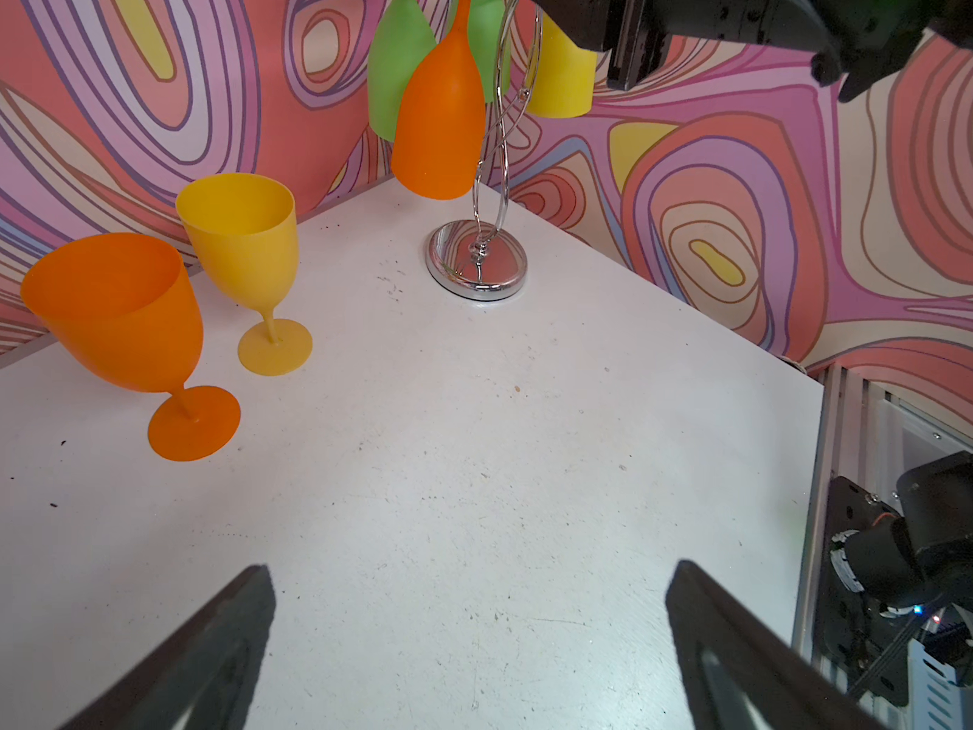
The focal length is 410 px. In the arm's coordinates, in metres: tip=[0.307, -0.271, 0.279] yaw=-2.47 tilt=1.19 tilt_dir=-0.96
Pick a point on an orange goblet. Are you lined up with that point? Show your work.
Orange goblet: pixel (105, 290)
Spot straight below the gripper: (399, 696)
Offset right in the picture ≈ -0.233 m
Offset up in the picture ≈ 0.202 m
Picture right, in the arm's axes = (cos(yaw), sin(yaw)) = (cos(-2.47), sin(-2.47)) = (-0.783, -0.622)
Picture up, in the arm's axes = (-sin(yaw), cos(yaw)) = (0.622, -0.783)
Move = offset right * picture right + offset up * picture up = -0.233 * (-0.783, -0.622) + 0.202 * (0.622, -0.783) = (0.308, -0.013) m
New position = tip + move = (0.307, -0.271) + (0.308, -0.013) = (0.615, -0.284) m
Length of the move = sqrt(0.308^2 + (-0.013)^2) = 0.308 m
Lined up (within 0.02 m)? 0.308 >= 0.02, so no
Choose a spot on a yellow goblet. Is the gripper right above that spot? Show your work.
Yellow goblet: pixel (235, 208)
Spot straight below the gripper: (399, 696)
Offset right in the picture ≈ -0.179 m
Offset up in the picture ≈ 0.303 m
Picture right, in the arm's axes = (cos(yaw), sin(yaw)) = (cos(-2.47), sin(-2.47)) = (-0.783, -0.622)
Picture up, in the arm's axes = (-sin(yaw), cos(yaw)) = (0.622, -0.783)
Move = offset right * picture right + offset up * picture up = -0.179 * (-0.783, -0.622) + 0.303 * (0.622, -0.783) = (0.329, -0.126) m
New position = tip + move = (0.307, -0.271) + (0.329, -0.126) = (0.636, -0.397) m
Length of the move = sqrt(0.329^2 + (-0.126)^2) = 0.352 m
Lined up (within 0.02 m)? 0.352 >= 0.02, so no
